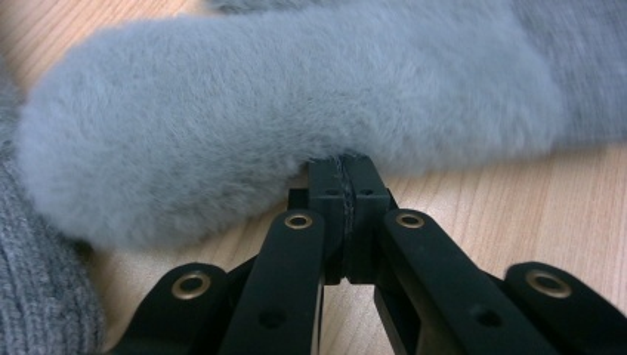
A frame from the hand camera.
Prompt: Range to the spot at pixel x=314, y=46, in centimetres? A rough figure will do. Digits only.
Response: 11

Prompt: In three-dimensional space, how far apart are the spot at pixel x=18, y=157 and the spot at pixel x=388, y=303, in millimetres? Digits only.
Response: 101

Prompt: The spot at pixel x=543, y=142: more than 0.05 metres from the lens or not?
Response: yes

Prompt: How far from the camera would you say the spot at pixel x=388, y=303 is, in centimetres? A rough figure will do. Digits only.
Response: 7

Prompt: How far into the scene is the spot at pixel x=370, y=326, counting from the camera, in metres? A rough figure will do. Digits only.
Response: 0.11

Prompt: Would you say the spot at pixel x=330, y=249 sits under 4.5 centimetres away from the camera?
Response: no

